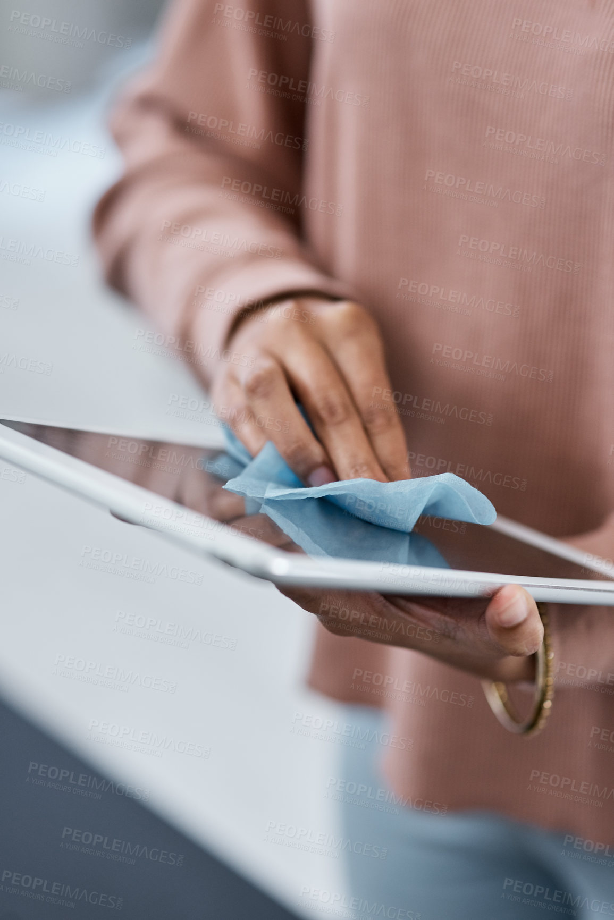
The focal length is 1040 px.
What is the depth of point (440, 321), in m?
0.642
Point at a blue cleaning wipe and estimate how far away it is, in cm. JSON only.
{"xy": [358, 493], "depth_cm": 48.1}
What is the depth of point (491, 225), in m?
0.620
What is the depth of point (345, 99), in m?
0.652
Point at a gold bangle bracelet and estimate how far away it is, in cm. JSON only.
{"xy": [540, 690], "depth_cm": 52.5}
